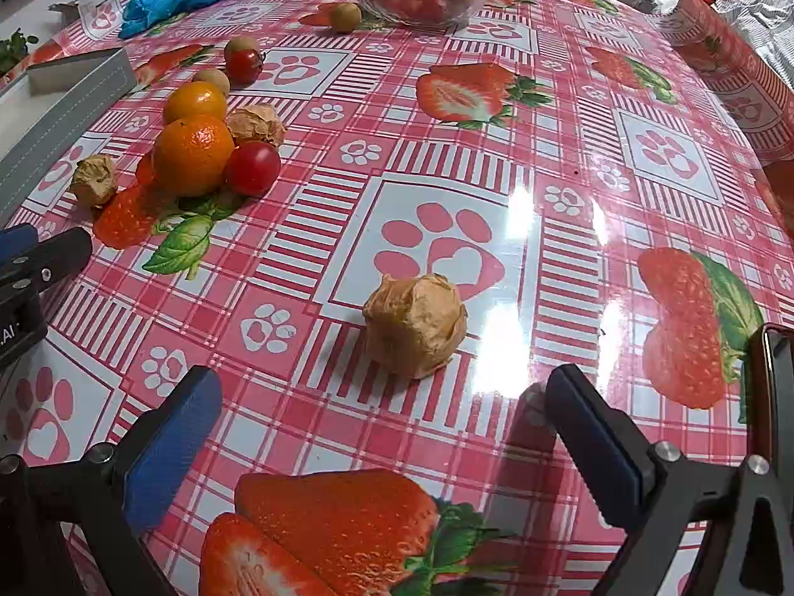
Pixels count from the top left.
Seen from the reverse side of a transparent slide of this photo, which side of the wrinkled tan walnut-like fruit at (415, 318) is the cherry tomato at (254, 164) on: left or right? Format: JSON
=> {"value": "right"}
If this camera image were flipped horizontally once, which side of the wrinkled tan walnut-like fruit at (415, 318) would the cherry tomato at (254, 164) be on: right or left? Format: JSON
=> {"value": "right"}
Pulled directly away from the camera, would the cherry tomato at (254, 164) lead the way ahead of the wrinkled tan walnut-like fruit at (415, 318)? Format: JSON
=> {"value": "yes"}
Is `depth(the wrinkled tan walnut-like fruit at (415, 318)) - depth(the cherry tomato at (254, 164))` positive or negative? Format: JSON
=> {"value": "negative"}
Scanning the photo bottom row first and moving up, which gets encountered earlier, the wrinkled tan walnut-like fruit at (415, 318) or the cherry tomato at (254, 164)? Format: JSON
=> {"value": "the wrinkled tan walnut-like fruit"}
